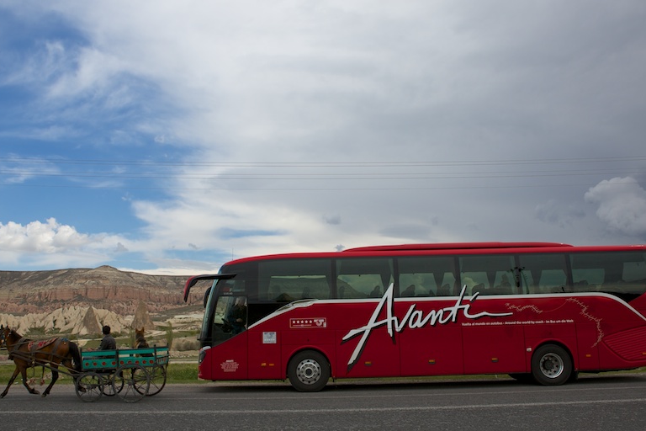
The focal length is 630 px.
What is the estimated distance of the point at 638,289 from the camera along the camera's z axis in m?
17.5

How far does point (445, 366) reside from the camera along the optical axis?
56.2 feet

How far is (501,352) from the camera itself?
1717 centimetres

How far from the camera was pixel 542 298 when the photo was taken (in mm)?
17396

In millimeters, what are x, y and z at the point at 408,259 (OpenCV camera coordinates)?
(2341, 1222, 17394)

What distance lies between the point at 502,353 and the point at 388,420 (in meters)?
7.67

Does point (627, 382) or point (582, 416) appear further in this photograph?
point (627, 382)

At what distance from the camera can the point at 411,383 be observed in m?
19.2

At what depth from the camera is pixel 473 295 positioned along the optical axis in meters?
17.3

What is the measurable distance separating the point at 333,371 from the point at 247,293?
311cm

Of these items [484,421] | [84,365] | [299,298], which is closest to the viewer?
[484,421]

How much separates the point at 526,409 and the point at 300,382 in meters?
6.93

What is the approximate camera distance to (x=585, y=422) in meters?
9.82

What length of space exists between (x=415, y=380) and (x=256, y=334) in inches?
276

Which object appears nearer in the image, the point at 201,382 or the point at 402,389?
the point at 402,389

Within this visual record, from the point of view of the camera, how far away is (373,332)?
672 inches

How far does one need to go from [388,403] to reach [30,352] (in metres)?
8.99

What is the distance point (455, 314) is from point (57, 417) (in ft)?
33.7

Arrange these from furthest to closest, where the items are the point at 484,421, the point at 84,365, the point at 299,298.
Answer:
1. the point at 299,298
2. the point at 84,365
3. the point at 484,421

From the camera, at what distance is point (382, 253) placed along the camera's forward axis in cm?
1738

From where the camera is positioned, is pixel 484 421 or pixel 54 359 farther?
pixel 54 359

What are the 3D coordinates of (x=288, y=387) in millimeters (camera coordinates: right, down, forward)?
(-1018, 5032, 18493)

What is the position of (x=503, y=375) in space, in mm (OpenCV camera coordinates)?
(6519, 5803, 22883)
